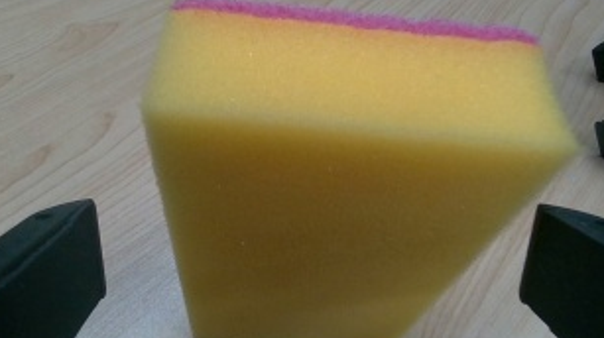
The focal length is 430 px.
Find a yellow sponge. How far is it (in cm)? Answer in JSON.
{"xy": [353, 179], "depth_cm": 7.3}
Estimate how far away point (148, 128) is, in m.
0.07
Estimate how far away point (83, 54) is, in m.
0.23
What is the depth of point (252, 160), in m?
0.07
